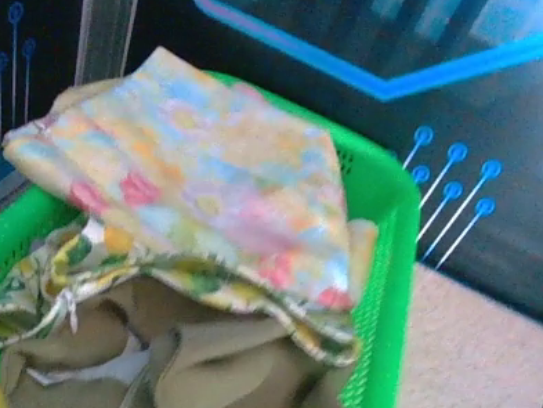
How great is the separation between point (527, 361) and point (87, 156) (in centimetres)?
45.7

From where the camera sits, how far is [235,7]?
0.524 metres

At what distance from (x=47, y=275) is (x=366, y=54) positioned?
359mm

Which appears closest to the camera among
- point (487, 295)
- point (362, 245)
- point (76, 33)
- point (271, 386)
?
point (271, 386)

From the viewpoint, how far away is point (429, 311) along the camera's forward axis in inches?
21.18

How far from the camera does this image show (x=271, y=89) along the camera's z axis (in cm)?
55.9

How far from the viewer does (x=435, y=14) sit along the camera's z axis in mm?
472

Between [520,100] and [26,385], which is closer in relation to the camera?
[26,385]

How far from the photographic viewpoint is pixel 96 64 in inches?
22.79

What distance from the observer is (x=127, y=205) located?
35.7 cm

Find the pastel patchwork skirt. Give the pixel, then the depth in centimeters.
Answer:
(209,183), 41.5 centimeters

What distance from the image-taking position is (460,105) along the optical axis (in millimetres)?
507

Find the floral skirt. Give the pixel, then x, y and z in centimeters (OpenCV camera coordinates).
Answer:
[57, 280], at (-10.7, 3.8, 26.6)

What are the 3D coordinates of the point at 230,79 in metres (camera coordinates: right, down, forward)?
(-0.041, -0.124, 0.538)

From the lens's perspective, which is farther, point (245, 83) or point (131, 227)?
point (245, 83)

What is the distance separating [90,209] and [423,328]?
1.107ft

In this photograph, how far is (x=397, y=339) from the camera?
1.177ft

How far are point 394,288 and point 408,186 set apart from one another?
141 mm

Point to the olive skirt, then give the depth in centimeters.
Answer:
(223, 383), 26.5 centimeters

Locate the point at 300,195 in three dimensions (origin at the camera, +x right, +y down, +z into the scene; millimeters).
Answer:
(23, -6, 426)
